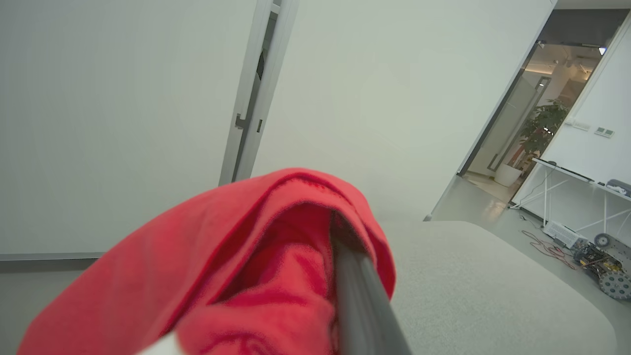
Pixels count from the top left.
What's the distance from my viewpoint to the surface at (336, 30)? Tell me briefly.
Close to 59.8 centimeters.

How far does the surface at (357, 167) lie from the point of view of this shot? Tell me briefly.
85.2 centimeters, roughly.

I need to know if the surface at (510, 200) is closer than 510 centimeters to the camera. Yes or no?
Yes

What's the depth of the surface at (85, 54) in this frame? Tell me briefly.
Maybe 42.3 centimeters.

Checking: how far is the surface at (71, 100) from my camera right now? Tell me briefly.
Maybe 44.6 centimeters.

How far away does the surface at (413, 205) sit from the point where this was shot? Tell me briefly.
Maybe 111.9 centimeters.

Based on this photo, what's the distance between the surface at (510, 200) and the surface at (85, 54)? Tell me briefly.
Roughly 400.3 centimeters in a straight line.

